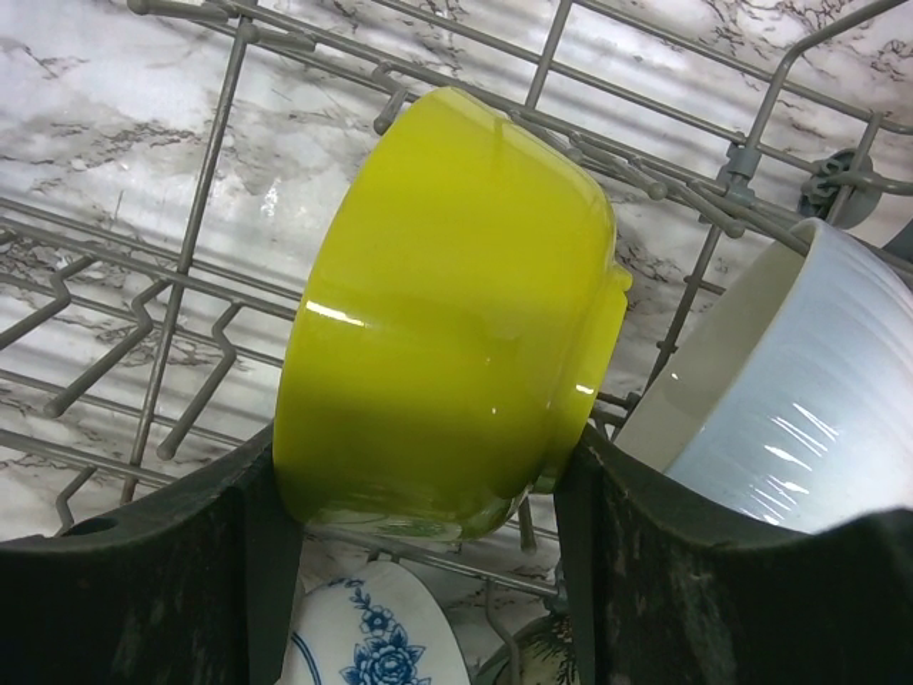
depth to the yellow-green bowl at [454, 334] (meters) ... 0.10
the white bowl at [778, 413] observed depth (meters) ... 0.10
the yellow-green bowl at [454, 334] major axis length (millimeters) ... 87
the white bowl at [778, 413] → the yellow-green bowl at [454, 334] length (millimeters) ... 63
